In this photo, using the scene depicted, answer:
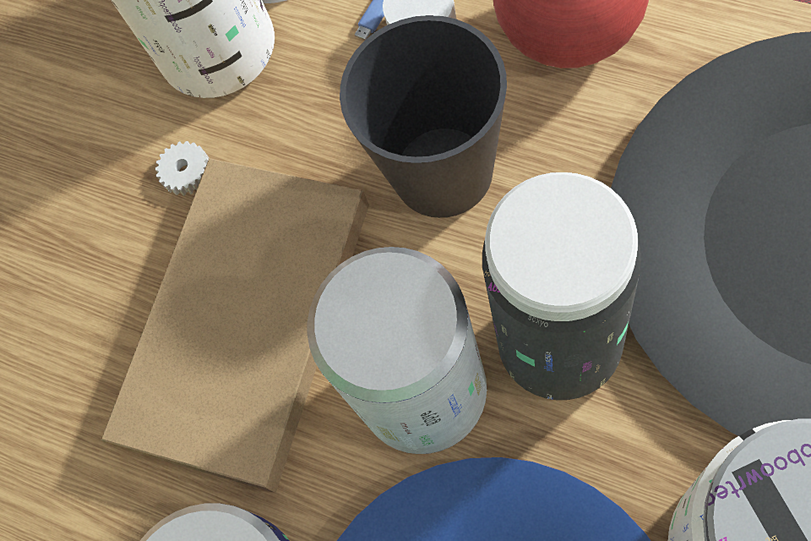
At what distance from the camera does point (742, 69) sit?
0.537 metres

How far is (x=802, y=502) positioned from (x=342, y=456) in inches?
9.03

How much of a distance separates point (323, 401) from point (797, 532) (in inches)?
9.68

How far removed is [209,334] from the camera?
519mm

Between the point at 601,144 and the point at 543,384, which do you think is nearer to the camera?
the point at 543,384

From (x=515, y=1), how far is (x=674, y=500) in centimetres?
26.2

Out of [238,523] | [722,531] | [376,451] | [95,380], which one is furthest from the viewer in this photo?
[95,380]

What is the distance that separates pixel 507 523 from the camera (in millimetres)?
476

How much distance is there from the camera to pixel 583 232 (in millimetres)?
381

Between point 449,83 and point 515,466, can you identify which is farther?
point 449,83

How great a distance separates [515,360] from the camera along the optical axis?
0.458 meters

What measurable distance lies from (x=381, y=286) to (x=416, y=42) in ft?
0.500

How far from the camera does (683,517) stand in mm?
410

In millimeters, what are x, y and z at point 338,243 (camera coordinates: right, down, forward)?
(-35, -15, 527)

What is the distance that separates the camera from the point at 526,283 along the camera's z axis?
37.7 centimetres

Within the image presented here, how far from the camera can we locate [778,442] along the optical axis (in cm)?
36.8

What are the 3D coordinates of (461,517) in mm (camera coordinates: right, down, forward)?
(27, 119, 479)
